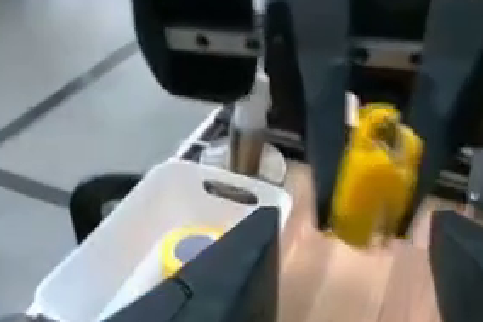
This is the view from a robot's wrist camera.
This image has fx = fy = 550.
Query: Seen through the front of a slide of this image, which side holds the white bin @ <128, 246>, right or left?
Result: Left.
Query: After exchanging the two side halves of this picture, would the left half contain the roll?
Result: Yes.
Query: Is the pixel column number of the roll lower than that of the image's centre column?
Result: No.
